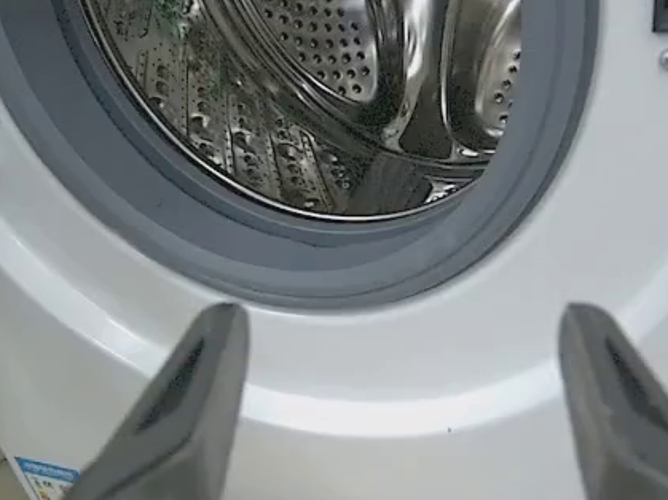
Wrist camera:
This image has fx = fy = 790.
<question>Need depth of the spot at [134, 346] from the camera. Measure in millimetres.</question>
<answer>Approximately 531 millimetres.</answer>
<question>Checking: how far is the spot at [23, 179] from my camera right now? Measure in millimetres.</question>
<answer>Approximately 502 millimetres.</answer>
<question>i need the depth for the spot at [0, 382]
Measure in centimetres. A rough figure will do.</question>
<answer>Approximately 61 centimetres.</answer>
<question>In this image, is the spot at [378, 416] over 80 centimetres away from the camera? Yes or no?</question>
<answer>No.</answer>
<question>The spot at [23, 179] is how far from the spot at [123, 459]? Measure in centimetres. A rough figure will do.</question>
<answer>Approximately 46 centimetres.</answer>
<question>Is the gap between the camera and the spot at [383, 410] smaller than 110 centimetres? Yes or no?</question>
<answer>Yes.</answer>
